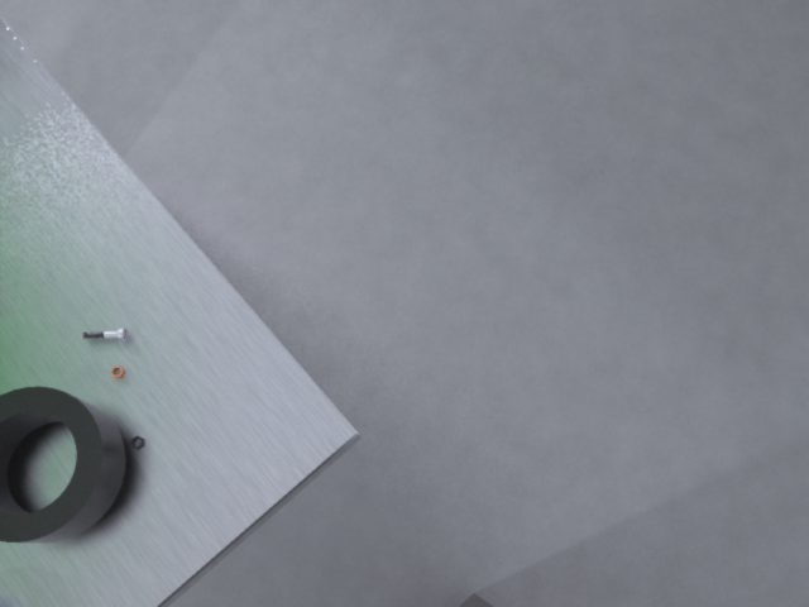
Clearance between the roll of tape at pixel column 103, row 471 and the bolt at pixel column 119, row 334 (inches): 2.0 inches
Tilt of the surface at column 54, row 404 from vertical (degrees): 90 degrees
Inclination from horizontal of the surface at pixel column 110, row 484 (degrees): 90 degrees
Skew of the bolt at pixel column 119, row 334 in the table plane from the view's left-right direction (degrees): 1 degree
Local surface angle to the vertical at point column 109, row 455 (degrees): 0 degrees
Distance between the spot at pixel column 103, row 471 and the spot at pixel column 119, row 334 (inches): 4.8 inches
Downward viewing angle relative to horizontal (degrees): 72 degrees
